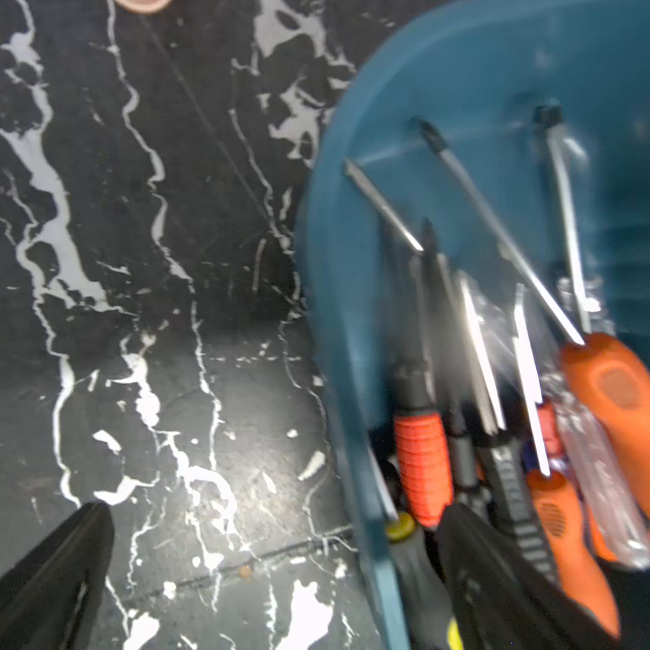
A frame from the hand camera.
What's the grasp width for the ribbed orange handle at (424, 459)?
0.7in

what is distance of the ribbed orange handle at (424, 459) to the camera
5.5in

